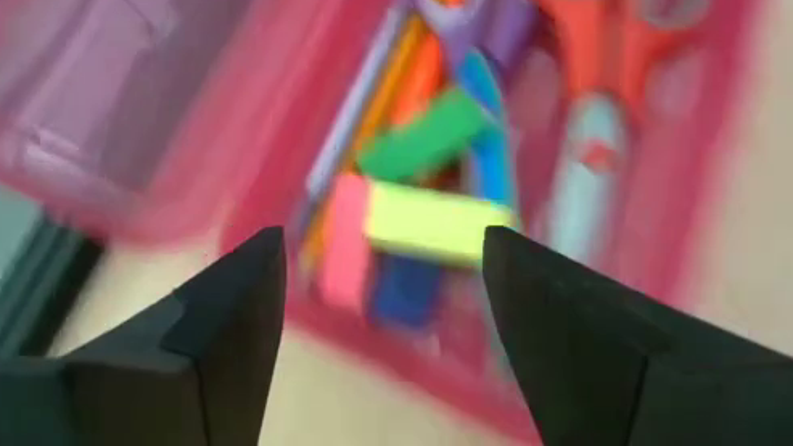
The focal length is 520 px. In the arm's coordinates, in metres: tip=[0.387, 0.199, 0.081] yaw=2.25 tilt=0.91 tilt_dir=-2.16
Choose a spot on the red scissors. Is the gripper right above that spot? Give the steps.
Red scissors: pixel (613, 42)
Where the gripper would land: (456, 324)
Offset right in the picture ~ 0.069 m
Offset up in the picture ~ 0.088 m
Picture right, in the arm's axes = (cos(yaw), sin(yaw)) = (cos(2.25), sin(2.25)) = (-0.628, 0.778)
Picture up, in the arm's axes = (-sin(yaw), cos(yaw)) = (-0.778, -0.628)
Move = offset right * picture right + offset up * picture up = 0.069 * (-0.628, 0.778) + 0.088 * (-0.778, -0.628) = (-0.112, -0.002) m
Target = tip + move = (0.387, 0.199) + (-0.112, -0.002) = (0.275, 0.197) m
Distance to move = sqrt((-0.112)**2 + (-0.002)**2) = 0.112 m
Lined up (within 0.02 m)? 0.112 >= 0.02, so no
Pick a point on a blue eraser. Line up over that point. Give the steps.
Blue eraser: pixel (406, 293)
Where the gripper would land: (456, 324)
Offset right in the picture ~ -0.014 m
Offset up in the picture ~ 0.010 m
Picture right, in the arm's axes = (cos(yaw), sin(yaw)) = (cos(2.25), sin(2.25)) = (-0.628, 0.778)
Picture up, in the arm's axes = (-sin(yaw), cos(yaw)) = (-0.778, -0.628)
Move = offset right * picture right + offset up * picture up = -0.014 * (-0.628, 0.778) + 0.010 * (-0.778, -0.628) = (0.001, -0.017) m
Target = tip + move = (0.387, 0.199) + (0.001, -0.017) = (0.388, 0.182) m
Distance to move = sqrt(0.001**2 + (-0.017)**2) = 0.017 m
Lined up already (within 0.02 m)? 0.017 < 0.02, so yes
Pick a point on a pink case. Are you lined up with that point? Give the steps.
Pink case: pixel (73, 66)
Where the gripper would land: (456, 324)
Offset right in the picture ~ -0.140 m
Offset up in the picture ~ 0.105 m
Picture right, in the arm's axes = (cos(yaw), sin(yaw)) = (cos(2.25), sin(2.25)) = (-0.628, 0.778)
Picture up, in the arm's axes = (-sin(yaw), cos(yaw)) = (-0.778, -0.628)
Move = offset right * picture right + offset up * picture up = -0.140 * (-0.628, 0.778) + 0.105 * (-0.778, -0.628) = (0.006, -0.175) m
Target = tip + move = (0.387, 0.199) + (0.006, -0.175) = (0.393, 0.024) m
Distance to move = sqrt(0.006**2 + (-0.175)**2) = 0.175 m
Lined up (within 0.02 m)? 0.175 >= 0.02, so no
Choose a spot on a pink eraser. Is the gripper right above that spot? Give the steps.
Pink eraser: pixel (345, 271)
Where the gripper would land: (456, 324)
Offset right in the picture ~ -0.032 m
Offset up in the picture ~ 0.017 m
Picture right, in the arm's axes = (cos(yaw), sin(yaw)) = (cos(2.25), sin(2.25)) = (-0.628, 0.778)
Picture up, in the arm's axes = (-sin(yaw), cos(yaw)) = (-0.778, -0.628)
Move = offset right * picture right + offset up * picture up = -0.032 * (-0.628, 0.778) + 0.017 * (-0.778, -0.628) = (0.007, -0.036) m
Target = tip + move = (0.387, 0.199) + (0.007, -0.036) = (0.394, 0.163) m
Distance to move = sqrt(0.007**2 + (-0.036)**2) = 0.037 m
Lined up (within 0.02 m)? 0.037 >= 0.02, so no
